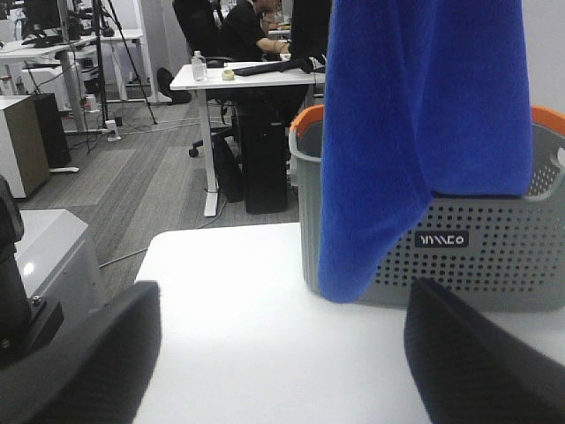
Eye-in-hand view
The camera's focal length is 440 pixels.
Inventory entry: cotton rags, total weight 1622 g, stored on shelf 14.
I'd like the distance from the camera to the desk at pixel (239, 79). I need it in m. 2.18
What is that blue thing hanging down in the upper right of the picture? It is a piece of blue cloth.
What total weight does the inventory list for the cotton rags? The inventory lists a total weight of 1622 g.
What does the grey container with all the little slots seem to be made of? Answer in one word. Plastic
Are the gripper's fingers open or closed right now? The gripper is open, with its two fingers spread apart.
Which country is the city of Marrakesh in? Marrakesh is in Morocco.
